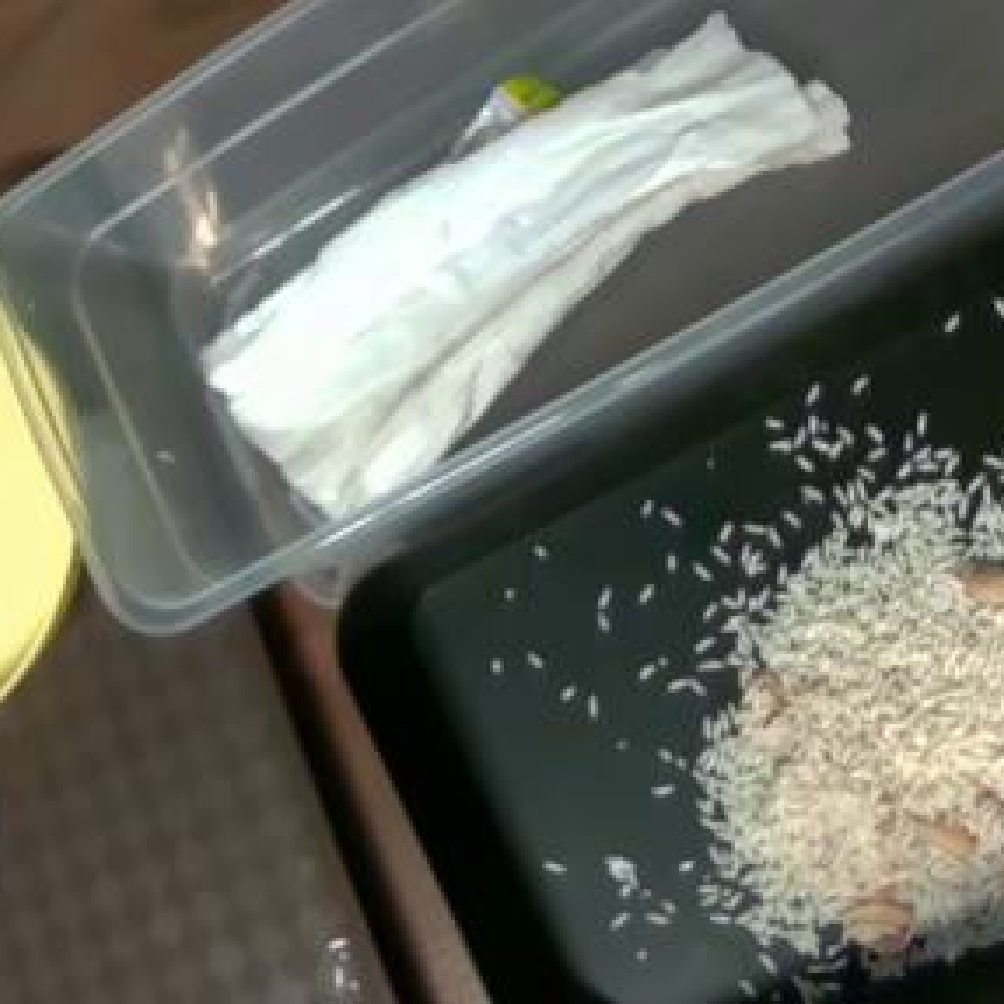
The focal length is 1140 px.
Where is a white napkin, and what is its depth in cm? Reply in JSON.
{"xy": [386, 344], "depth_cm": 34.8}
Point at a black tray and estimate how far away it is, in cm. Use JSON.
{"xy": [519, 781], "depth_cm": 36.5}
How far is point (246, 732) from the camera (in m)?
0.389
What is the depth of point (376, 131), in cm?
36.0
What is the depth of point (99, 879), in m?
0.398
